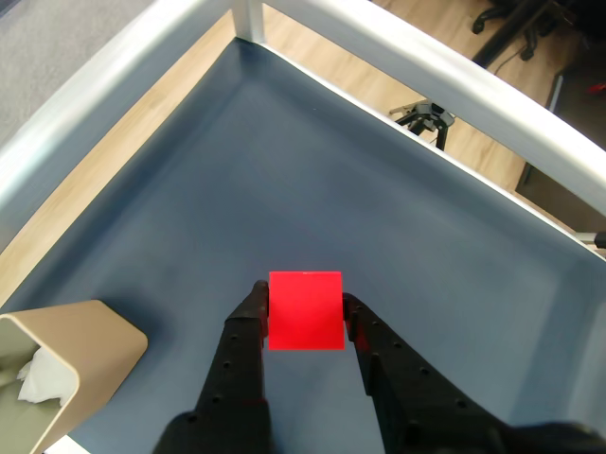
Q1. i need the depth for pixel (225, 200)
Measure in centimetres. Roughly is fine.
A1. 24 cm or so.

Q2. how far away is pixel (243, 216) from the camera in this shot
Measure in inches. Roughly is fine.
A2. Roughly 9 in from the viewpoint.

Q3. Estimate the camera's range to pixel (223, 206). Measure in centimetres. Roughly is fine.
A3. The camera is 24 cm from pixel (223, 206).

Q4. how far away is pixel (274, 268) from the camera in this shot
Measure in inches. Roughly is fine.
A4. Somewhere near 9 in.

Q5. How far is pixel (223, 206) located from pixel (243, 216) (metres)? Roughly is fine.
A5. Roughly 0.02 m.

